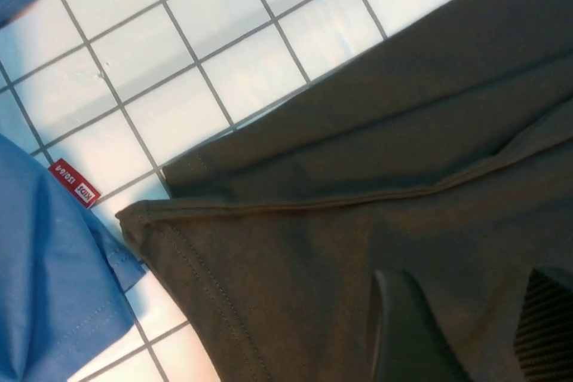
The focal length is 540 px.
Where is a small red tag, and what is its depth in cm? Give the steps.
Position in the image: (68, 176)
Opposite edges: (54, 162), (94, 202)
Size in pixels = sqrt((94 - 54)^2 + (202 - 162)^2) = 57 px
Real size: about 3.0 cm
Distance from the camera = focal length * real size / size in pixels = 540 * 3.0 / 57 = 28.4 cm
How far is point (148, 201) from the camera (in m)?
0.277
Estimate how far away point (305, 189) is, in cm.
27.5
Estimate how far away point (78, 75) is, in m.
0.290
